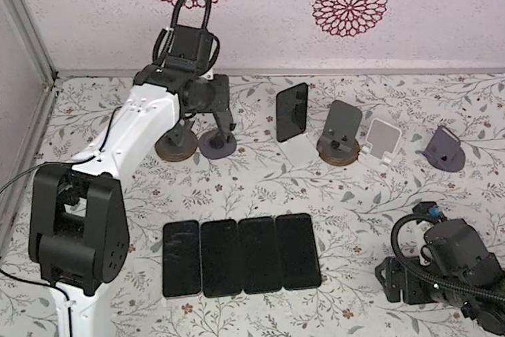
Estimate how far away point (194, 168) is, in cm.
106.5
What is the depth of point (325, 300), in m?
0.883
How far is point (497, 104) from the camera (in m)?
1.182
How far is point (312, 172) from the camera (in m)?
1.055
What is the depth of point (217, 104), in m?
0.872
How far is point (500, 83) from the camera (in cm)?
122.6
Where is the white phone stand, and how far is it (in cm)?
(301, 154), 108.5 cm
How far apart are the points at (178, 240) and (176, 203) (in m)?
0.094
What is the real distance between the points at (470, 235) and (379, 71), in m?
0.701
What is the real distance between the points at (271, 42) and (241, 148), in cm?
28.8
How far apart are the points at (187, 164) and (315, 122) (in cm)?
30.4
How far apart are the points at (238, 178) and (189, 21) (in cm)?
39.0
